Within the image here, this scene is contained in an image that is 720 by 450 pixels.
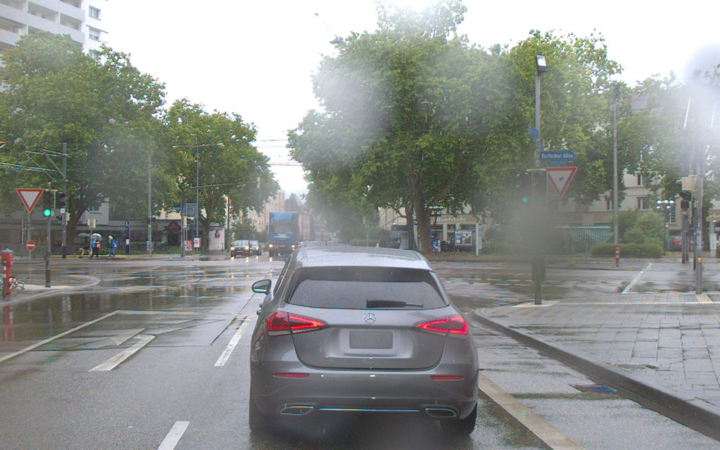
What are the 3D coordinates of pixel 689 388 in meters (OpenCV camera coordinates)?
(3.19, 1.52, 8.09)

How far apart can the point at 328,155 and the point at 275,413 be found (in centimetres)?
5917

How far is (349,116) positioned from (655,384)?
5888 cm

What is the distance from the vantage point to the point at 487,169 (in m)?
60.5

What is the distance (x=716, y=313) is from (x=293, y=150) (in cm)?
5475

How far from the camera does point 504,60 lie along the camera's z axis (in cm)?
6010

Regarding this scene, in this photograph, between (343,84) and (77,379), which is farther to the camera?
(343,84)

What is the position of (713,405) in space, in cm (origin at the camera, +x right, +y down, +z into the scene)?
(308, 149, 727)

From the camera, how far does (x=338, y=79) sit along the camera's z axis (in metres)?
62.4

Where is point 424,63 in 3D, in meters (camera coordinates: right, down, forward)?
(5.49, -13.21, 70.88)

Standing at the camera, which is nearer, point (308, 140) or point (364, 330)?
point (364, 330)

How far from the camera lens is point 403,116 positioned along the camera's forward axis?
65.3 metres

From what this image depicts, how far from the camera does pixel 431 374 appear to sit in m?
5.80

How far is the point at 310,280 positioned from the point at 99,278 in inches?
1091

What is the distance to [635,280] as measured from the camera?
28.1 meters

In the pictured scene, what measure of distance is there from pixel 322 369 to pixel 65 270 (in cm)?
2285

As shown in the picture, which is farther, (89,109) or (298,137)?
(89,109)

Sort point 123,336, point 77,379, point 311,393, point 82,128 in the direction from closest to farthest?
point 311,393, point 77,379, point 123,336, point 82,128

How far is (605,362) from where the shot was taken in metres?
9.74

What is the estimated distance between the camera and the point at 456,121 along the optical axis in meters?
59.3

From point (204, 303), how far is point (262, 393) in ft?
2.38

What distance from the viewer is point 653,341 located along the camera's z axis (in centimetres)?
1149

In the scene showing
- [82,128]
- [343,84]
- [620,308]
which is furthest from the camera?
[82,128]
